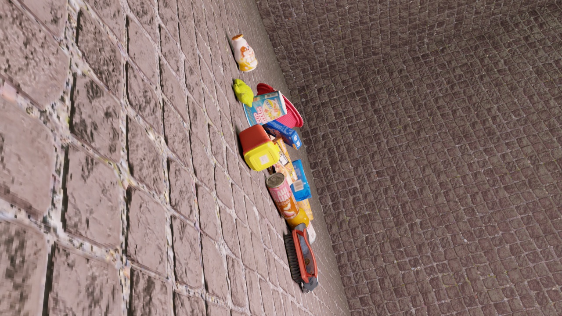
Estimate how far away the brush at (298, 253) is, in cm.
110.0
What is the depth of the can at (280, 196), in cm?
114.2
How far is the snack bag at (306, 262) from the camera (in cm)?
117.2
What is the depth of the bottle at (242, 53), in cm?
122.9
